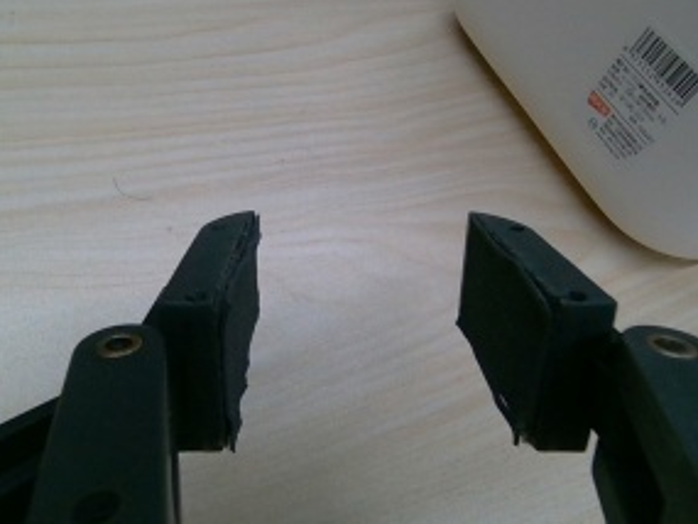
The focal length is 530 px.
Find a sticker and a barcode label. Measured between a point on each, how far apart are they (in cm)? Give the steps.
Sticker: pixel (652, 84), depth ≈ 15.4 cm
Barcode label: pixel (652, 50), depth ≈ 15.2 cm
Difference across the image ≈ 0.9 cm
Depth difference = 15.4 - 15.2 = 0.2 cm
Straight-line distance = sqrt(difference across the image^2 + depth difference^2) = sqrt(0.9^2 + 0.2^2) = 0.9 cm
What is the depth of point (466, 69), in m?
0.234
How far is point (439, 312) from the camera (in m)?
0.162
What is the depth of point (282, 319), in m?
0.151
